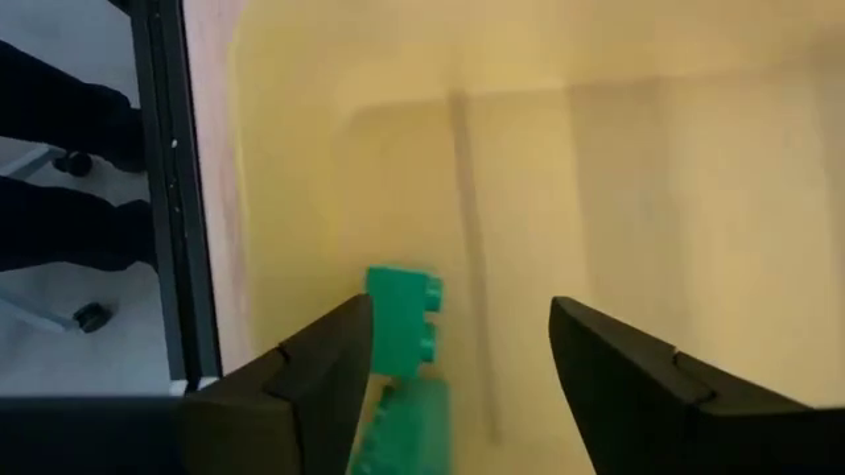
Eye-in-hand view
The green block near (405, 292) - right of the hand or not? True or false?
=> false
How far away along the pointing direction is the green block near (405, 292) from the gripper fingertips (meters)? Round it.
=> Approx. 0.02 metres.
